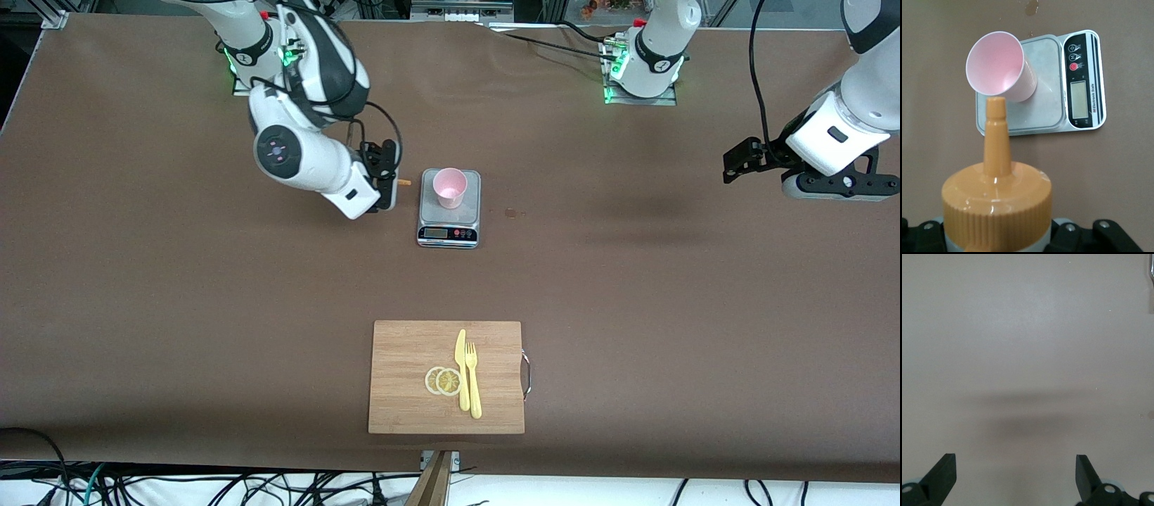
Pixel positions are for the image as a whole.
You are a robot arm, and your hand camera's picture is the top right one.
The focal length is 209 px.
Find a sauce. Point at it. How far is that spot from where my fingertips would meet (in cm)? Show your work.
Where the fingertips would meet: pixel (1006, 206), depth ≈ 16.4 cm
Sauce: pixel (997, 208), depth ≈ 7.8 cm
Ahead = object depth - fingertip depth = 7.8 - 16.4 = -8.6 cm
Right of the fingertips ≈ 0.2 cm
Down from the fingertips ≈ -3.0 cm
Total distance = √(ahead² + right² + down²) = √((-8.6)² + 0.2² + (-3.0)²) = 9.1 cm
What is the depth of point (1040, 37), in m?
0.31
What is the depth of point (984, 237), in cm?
7.7
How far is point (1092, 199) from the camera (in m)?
0.30
